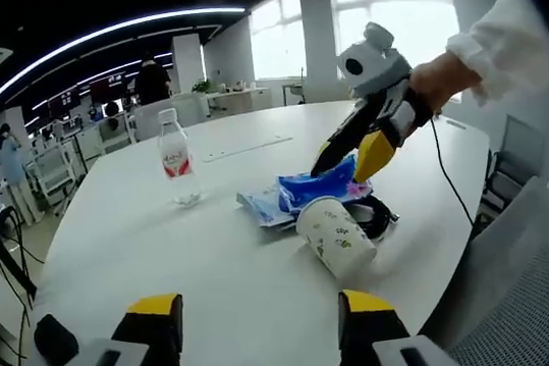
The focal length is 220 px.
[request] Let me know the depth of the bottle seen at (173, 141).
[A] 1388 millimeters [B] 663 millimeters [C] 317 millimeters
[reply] [C]
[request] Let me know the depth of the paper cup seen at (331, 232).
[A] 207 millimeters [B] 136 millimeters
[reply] [A]
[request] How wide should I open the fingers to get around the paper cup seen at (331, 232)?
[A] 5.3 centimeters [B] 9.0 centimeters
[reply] [A]
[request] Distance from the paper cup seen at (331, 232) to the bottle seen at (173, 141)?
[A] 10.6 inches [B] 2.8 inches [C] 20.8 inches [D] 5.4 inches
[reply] [A]
